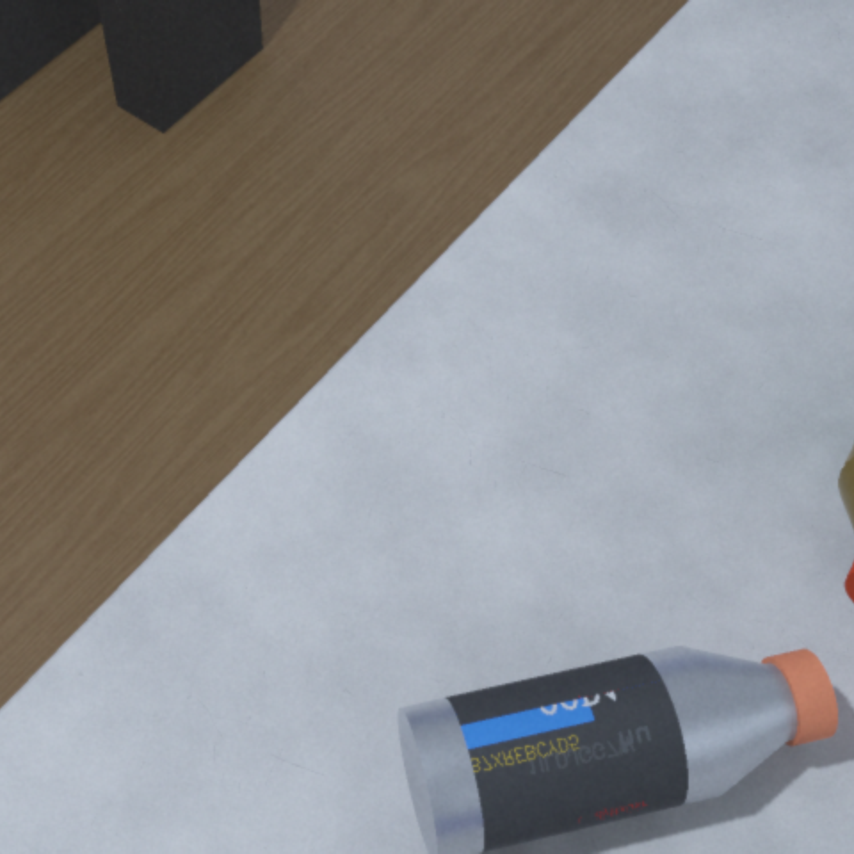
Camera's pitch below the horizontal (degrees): 57
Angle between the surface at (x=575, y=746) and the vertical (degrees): 73
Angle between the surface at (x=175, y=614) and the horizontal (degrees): 0
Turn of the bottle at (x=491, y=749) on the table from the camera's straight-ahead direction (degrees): 71
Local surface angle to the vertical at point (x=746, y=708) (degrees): 60
